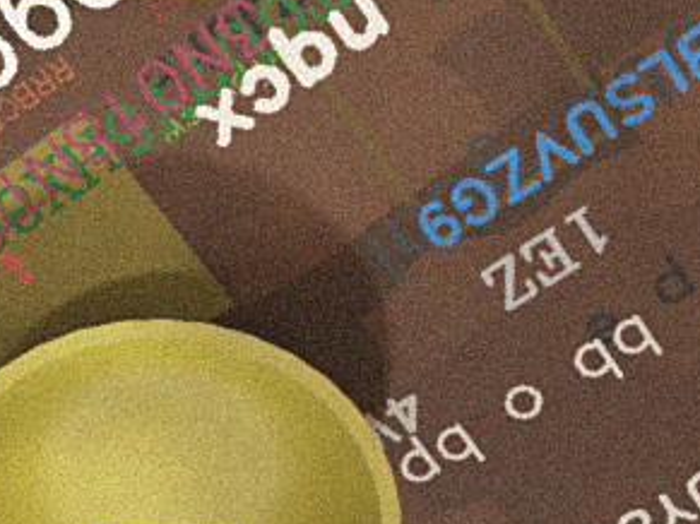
the depth at the bowl seen at 162,472? (in cm) Digits only. 18.9
Estimate how far from the lens the spot at pixel 386,63 is. (in cm) Digits only. 17.0
How far off is the bowl seen at 162,472 from the spot at pixel 8,42? (in cm) Digits only. 8.0
Can you tell if the spot at pixel 265,448 is closer to the camera than the spot at pixel 8,42? No.
